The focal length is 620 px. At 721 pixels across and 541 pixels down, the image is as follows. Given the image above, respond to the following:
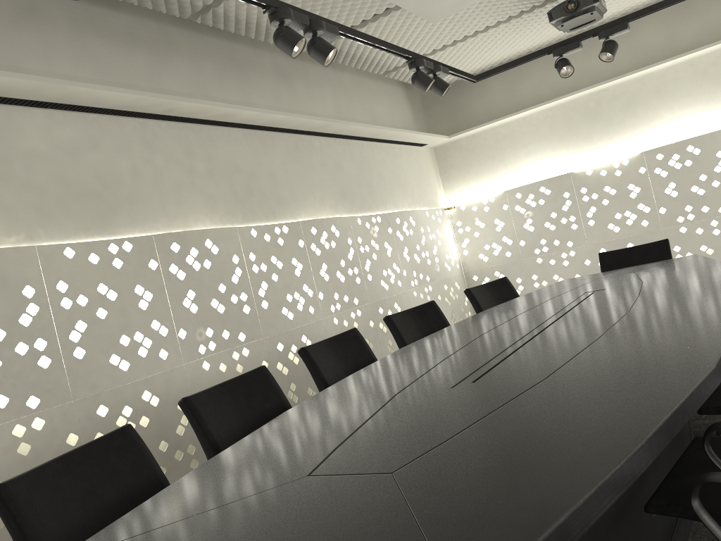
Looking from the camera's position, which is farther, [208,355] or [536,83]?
[536,83]

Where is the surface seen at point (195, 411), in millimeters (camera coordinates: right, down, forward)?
(-482, 412, 1824)

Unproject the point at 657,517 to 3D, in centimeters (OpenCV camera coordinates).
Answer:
(79, 66, 166)

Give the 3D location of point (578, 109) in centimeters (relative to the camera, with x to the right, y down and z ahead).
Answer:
(191, -141, 546)

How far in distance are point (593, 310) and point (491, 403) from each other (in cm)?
113

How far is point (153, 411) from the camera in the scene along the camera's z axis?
2836 millimetres

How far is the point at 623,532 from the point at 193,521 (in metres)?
1.02

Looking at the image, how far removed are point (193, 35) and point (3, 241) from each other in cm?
177

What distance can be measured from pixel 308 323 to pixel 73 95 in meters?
1.85

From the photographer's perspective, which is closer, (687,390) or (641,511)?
(687,390)

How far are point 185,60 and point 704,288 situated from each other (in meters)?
2.89

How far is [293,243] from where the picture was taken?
3961 mm

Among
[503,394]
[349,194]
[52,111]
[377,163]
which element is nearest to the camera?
[503,394]

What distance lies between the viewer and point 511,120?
5708 millimetres

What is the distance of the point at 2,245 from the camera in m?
2.49

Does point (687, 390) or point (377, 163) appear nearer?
point (687, 390)

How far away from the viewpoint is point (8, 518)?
3.94ft

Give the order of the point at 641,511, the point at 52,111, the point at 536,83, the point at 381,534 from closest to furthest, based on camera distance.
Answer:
the point at 381,534, the point at 641,511, the point at 52,111, the point at 536,83

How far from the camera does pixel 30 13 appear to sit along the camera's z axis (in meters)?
2.81

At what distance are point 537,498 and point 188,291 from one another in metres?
2.60

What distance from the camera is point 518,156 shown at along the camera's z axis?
5787mm

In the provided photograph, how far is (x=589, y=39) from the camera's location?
17.5 feet

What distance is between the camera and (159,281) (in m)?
3.02
